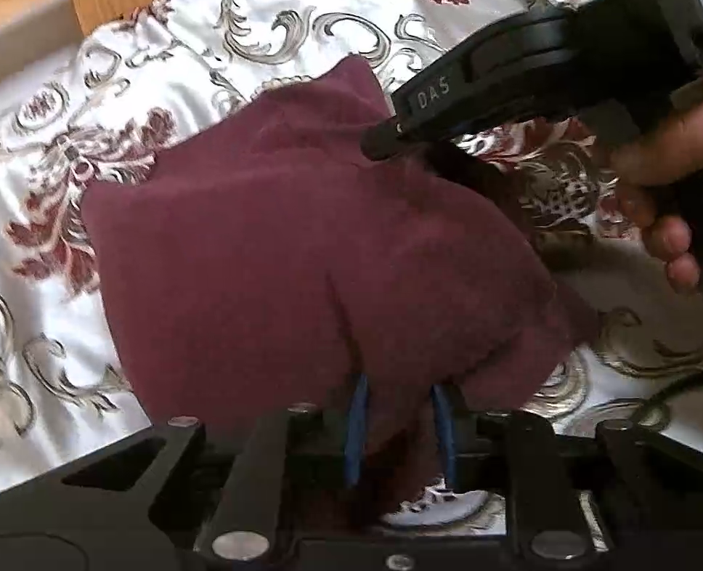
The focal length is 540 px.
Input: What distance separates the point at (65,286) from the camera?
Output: 31.4 centimeters
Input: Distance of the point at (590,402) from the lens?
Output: 20.0 centimeters
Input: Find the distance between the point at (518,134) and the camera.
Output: 31.2 centimeters
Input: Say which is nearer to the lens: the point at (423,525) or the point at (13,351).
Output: The point at (423,525)
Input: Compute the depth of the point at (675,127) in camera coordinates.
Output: 14.7 centimeters
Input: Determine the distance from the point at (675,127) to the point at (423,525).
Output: 16.1 centimeters
